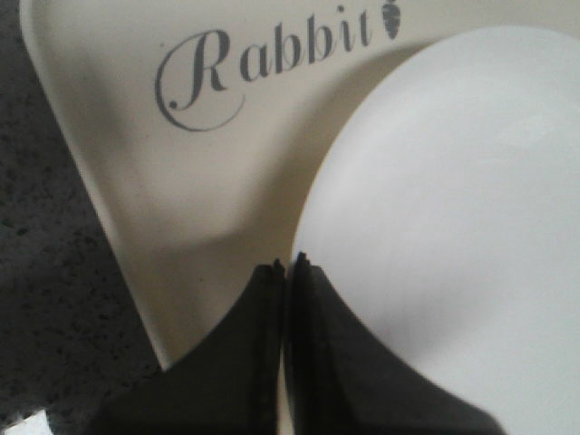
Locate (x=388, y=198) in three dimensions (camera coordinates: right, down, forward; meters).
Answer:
(0.036, 0.001, 0.165)

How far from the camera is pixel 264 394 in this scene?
0.065 meters

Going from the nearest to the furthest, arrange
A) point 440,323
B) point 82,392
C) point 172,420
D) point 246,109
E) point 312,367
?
point 172,420, point 312,367, point 82,392, point 246,109, point 440,323

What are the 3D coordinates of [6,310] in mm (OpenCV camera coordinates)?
(-78, 31, 124)

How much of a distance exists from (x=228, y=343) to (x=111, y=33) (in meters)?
0.108

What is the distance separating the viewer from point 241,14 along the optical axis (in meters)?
0.154

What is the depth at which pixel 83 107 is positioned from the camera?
0.437ft

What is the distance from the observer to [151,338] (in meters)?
0.131

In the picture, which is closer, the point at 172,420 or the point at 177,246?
the point at 172,420

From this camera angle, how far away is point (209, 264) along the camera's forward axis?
0.139 meters

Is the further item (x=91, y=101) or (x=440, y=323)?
(x=440, y=323)

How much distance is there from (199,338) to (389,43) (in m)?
0.124

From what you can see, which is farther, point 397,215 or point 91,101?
point 397,215

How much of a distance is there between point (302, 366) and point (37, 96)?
10.9 cm

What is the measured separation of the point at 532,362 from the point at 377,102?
12.1 cm

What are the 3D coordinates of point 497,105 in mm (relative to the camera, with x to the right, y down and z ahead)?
(83, -37, 179)

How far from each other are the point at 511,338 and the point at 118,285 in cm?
14.9

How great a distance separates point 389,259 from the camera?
164 millimetres

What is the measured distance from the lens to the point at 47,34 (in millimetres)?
129

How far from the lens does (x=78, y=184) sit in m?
0.133

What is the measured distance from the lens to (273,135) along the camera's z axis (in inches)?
5.89

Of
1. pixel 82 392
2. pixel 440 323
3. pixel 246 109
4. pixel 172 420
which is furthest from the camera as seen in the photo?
pixel 440 323

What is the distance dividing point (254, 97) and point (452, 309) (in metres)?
0.109
